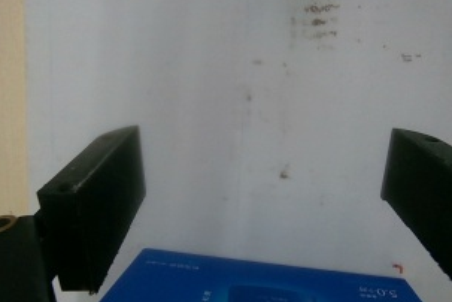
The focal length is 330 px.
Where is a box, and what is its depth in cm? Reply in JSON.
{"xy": [172, 283], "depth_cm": 25.7}
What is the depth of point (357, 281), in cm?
28.3
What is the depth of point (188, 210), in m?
0.303
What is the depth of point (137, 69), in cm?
29.1
